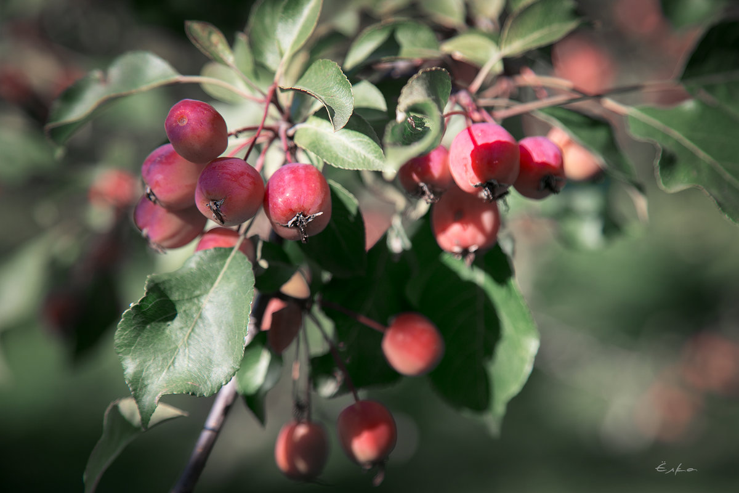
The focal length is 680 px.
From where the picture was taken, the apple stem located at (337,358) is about 24.6 cm away.
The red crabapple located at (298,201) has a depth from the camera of 18.4 cm.
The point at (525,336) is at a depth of 24.1 cm.
